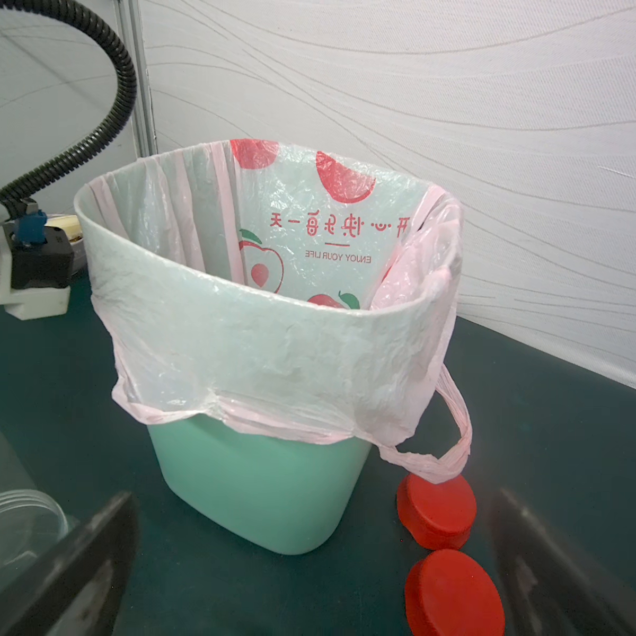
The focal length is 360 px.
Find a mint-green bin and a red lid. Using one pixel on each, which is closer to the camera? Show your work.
Mint-green bin: pixel (273, 488), depth ~ 25.3 cm
Red lid: pixel (435, 506), depth ~ 33.0 cm
Comparison: 25.3 < 33.0
Closer to the camera: mint-green bin
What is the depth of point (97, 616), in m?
0.082
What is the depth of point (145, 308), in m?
0.167
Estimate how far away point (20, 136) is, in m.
0.640
